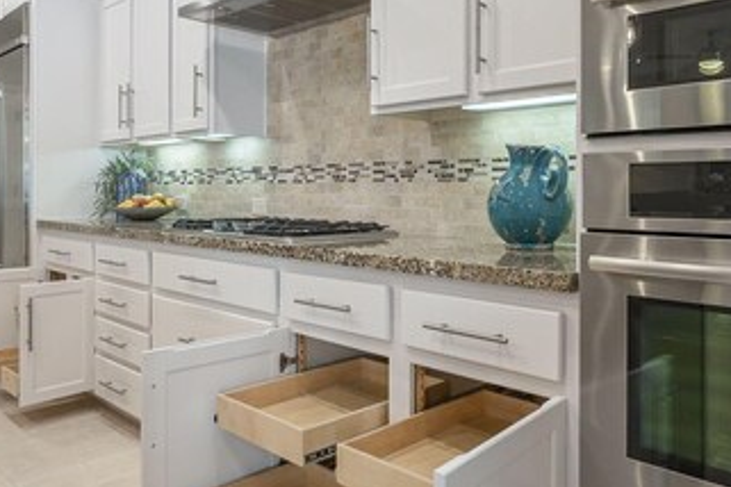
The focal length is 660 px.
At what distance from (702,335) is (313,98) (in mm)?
2224

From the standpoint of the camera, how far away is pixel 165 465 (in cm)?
186

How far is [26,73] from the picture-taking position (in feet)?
12.8

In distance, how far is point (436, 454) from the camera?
1.67 meters

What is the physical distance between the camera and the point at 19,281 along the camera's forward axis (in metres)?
3.75

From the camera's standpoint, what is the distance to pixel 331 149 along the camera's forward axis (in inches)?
117

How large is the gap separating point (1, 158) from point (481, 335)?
151 inches

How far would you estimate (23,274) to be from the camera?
3762 mm

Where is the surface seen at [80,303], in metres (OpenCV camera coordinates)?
(-1.35, 0.27, 3.31)

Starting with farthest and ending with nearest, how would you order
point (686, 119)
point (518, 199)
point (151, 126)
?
point (151, 126) > point (518, 199) > point (686, 119)

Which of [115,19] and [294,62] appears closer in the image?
[294,62]

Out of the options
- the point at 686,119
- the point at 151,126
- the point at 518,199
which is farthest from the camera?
the point at 151,126

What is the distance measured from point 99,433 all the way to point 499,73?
96.8 inches

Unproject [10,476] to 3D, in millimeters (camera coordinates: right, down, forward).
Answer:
(-1352, 881, 2730)

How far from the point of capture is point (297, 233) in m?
2.35

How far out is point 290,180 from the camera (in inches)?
127

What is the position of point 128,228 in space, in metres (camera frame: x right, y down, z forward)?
(-1.04, -0.08, 3.03)

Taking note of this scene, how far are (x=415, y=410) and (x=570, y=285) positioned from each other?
0.61 m

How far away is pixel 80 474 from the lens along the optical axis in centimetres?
273

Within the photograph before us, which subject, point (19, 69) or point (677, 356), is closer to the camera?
point (677, 356)

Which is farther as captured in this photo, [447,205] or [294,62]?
[294,62]

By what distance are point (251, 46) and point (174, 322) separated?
4.66 ft

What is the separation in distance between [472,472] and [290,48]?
2.50 metres
